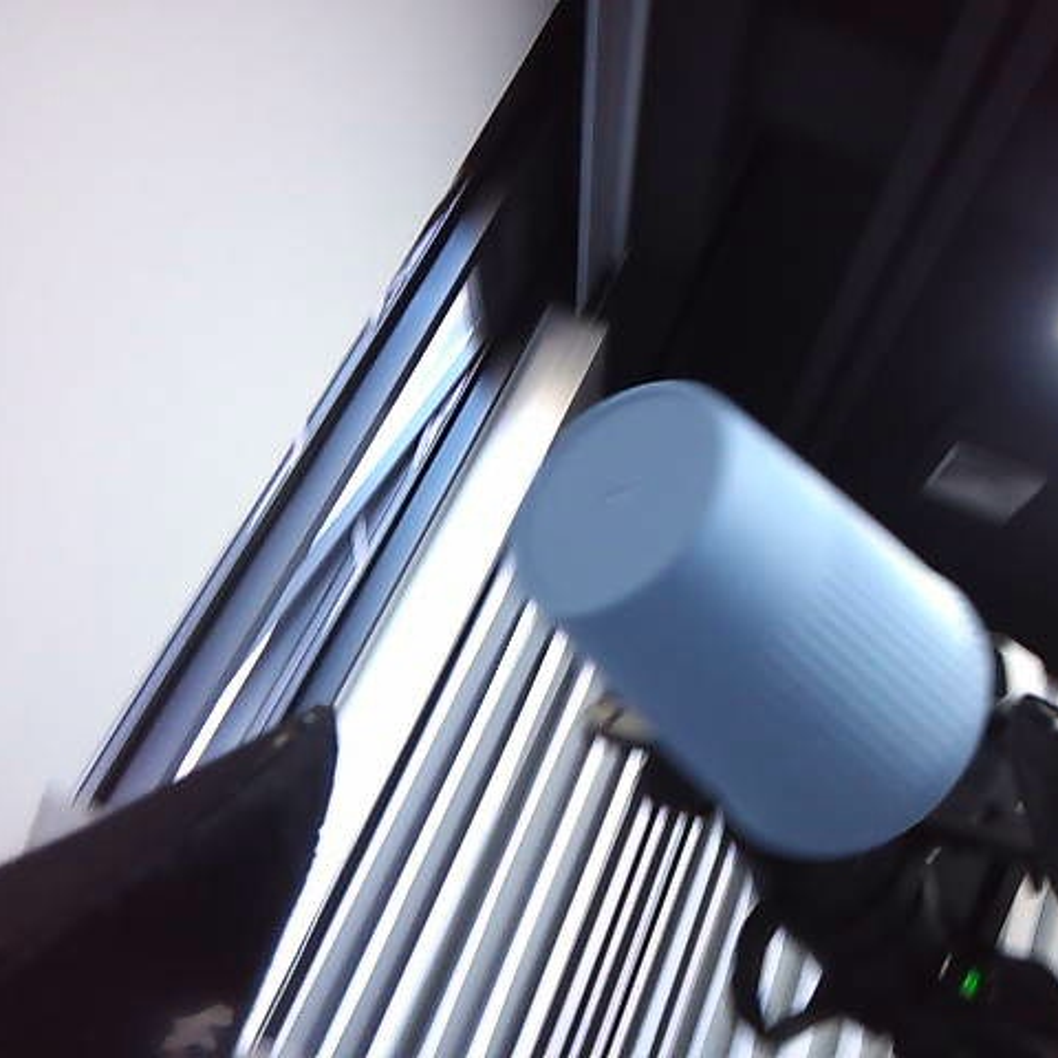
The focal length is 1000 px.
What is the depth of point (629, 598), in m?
0.189
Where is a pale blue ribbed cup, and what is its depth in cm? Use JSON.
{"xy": [807, 671], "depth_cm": 19.5}
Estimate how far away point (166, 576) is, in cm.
124.0
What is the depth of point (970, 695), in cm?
21.4
